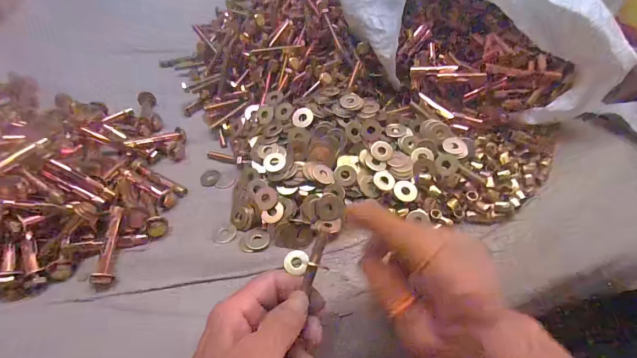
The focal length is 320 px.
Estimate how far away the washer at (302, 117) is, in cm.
31.2
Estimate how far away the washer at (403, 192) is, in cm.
29.2
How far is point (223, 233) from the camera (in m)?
0.287
